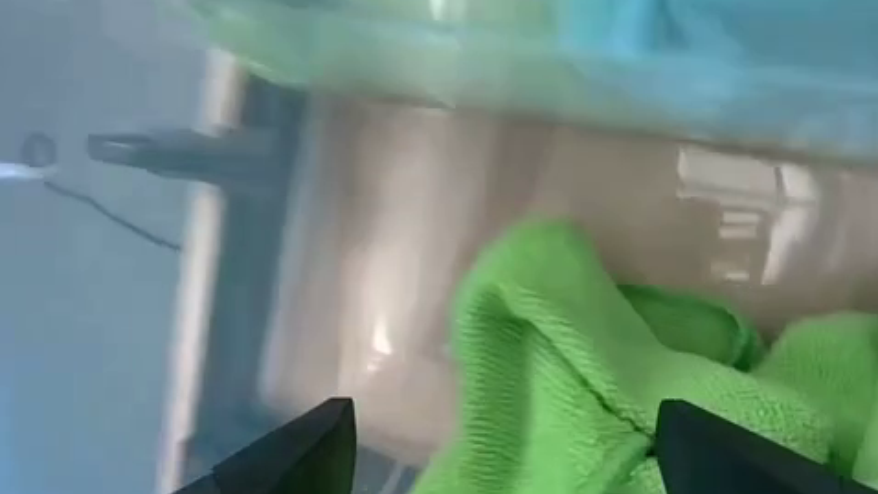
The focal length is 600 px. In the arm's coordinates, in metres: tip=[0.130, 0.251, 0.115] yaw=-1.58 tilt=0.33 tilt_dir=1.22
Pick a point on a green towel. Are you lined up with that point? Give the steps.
Green towel: pixel (579, 349)
Where the gripper would land: (555, 361)
Gap right in the picture ≈ 0.006 m
Gap up in the picture ≈ 0.004 m
Picture right, in the arm's axes = (cos(yaw), sin(yaw)) = (cos(-1.58), sin(-1.58)) = (-0.009, -1.000)
Picture up, in the arm's axes = (-sin(yaw), cos(yaw)) = (1.000, -0.009)
Move = gap right × picture right + gap up × picture up = 0.006 × (-0.009, -1.000) + 0.004 × (1.000, -0.009) = (0.004, -0.006) m
New position = tip + move = (0.130, 0.251) + (0.004, -0.006) = (0.134, 0.245) m
Length of the move = √(0.004² + (-0.006)²) = 0.007 m
Lined up (within 0.02 m)? 0.007 < 0.02, so yes
